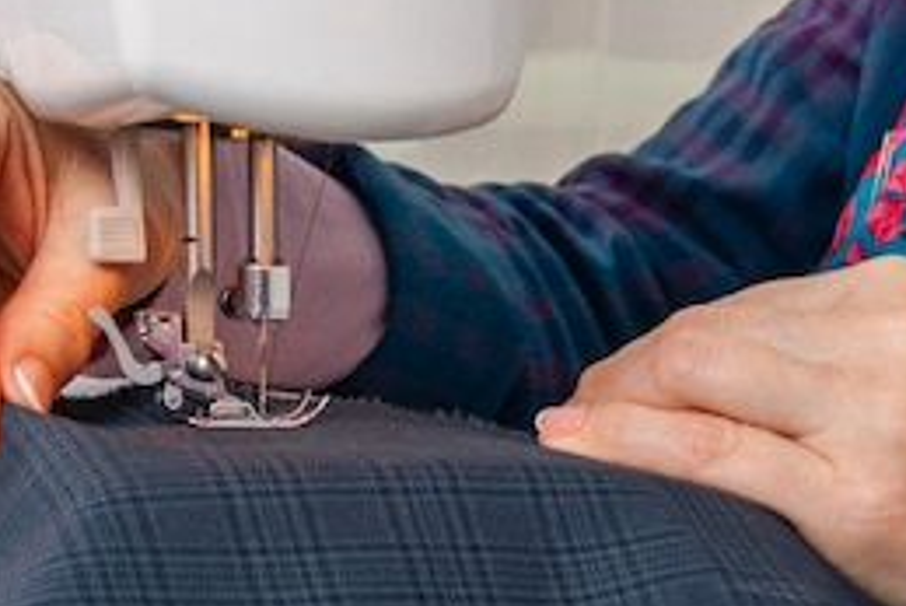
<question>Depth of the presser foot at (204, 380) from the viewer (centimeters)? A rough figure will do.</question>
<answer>about 87 centimeters</answer>
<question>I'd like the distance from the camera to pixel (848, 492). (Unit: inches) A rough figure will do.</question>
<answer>about 33 inches</answer>
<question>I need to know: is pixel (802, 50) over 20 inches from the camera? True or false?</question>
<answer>true</answer>
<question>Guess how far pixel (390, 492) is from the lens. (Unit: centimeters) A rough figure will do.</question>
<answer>about 76 centimeters</answer>
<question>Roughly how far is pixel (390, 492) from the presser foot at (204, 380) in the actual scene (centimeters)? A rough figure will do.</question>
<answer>about 12 centimeters</answer>
